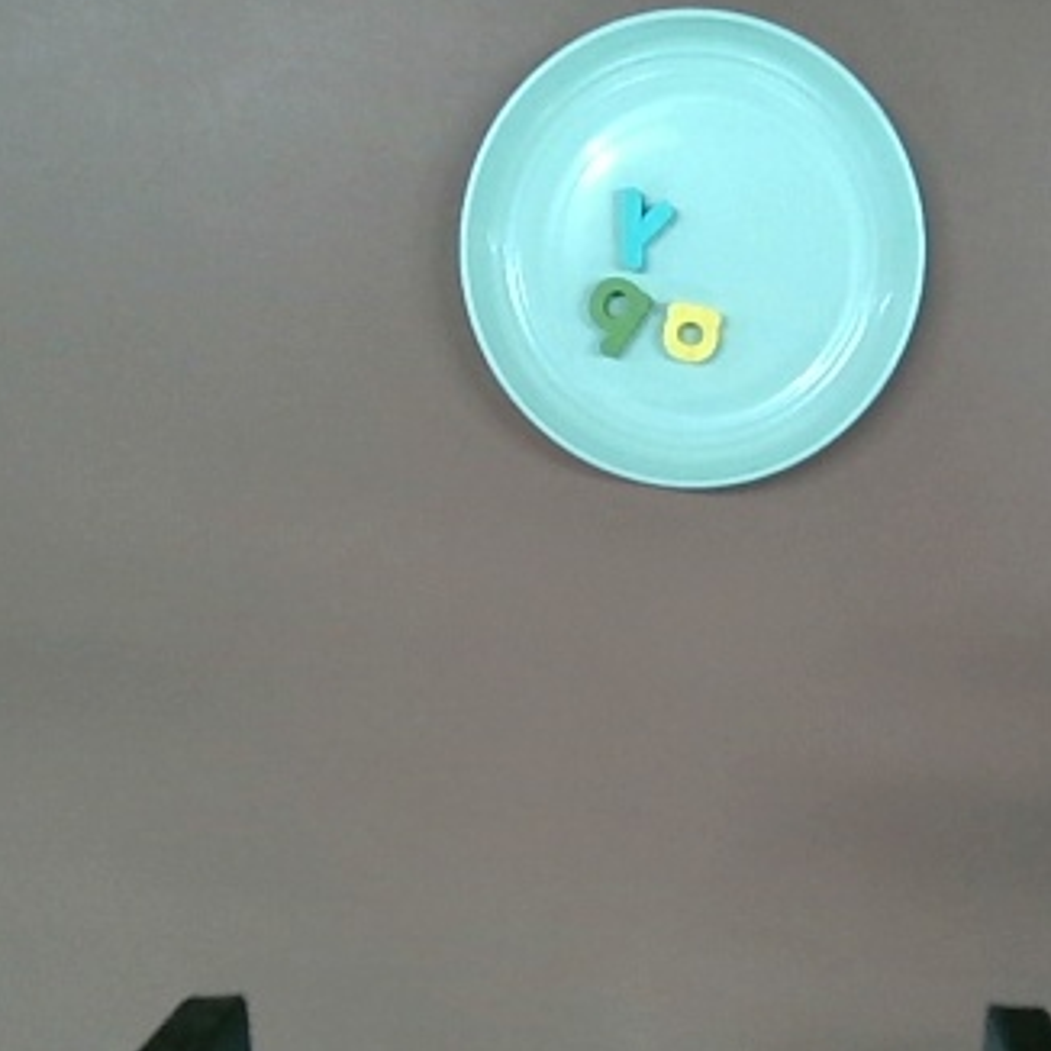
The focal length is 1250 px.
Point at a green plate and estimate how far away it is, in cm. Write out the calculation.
Pixel: (768, 124)
Edge pixels: (524, 81), (859, 416)
Apparent size = √((859 − 524)² + (416 − 81)²) = 474 px
Physical size ≈ 20.0 cm
Depth = focal length × physical size ÷ apparent size = 1250 × 20.0 ÷ 474 = 52.7 cm
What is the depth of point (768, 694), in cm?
60.3
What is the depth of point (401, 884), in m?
0.627
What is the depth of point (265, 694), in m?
0.605
